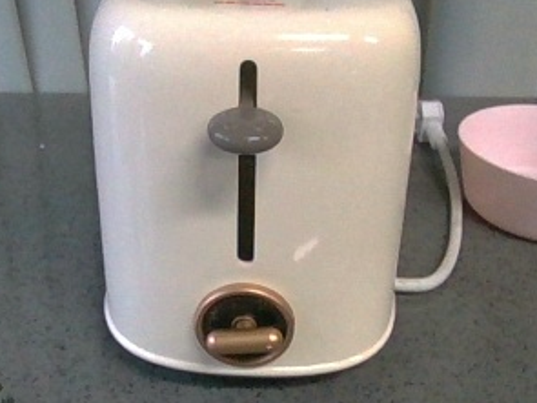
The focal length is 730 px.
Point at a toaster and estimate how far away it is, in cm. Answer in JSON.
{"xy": [253, 106], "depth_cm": 24.3}
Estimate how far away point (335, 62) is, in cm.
24.0
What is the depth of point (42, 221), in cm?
43.4
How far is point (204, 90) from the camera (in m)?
0.243
